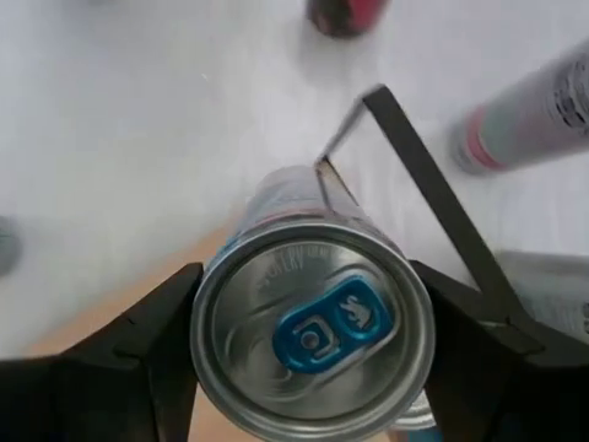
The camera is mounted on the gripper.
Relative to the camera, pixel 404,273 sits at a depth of 3 inches.
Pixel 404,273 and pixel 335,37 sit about 12 inches from each other.
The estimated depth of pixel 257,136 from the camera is 13 inches.
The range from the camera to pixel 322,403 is 3 inches.
